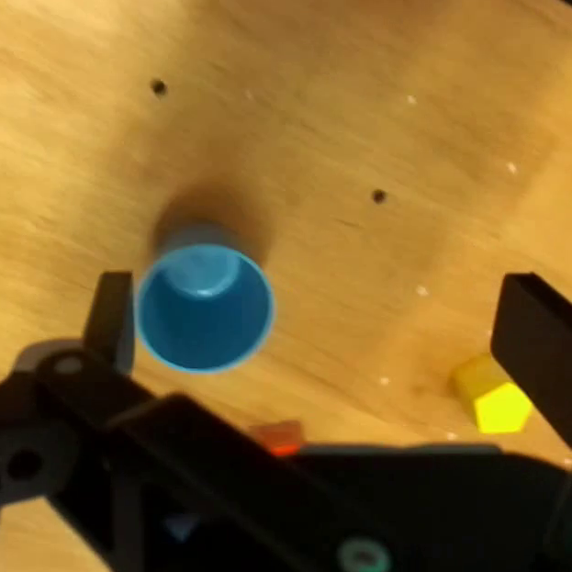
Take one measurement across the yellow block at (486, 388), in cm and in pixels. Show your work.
True span ≈ 5.8 cm
Endpoints: (469, 360), (514, 432)
Span in the image = √((514 − 469)² + (432 − 360)²) = 85 px
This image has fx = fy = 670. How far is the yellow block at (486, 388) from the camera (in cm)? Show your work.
Distance from the camera = focal length × true span / span in the image = 670 × 5.8 / 85 = 45.7 cm
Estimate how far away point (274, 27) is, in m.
0.416
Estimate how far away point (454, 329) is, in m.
0.475
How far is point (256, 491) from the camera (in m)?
0.078
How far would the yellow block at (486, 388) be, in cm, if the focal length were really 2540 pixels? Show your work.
Distance from the camera = focal length × true span / span in the image = 2540 × 5.8 / 85 = 173.3 cm
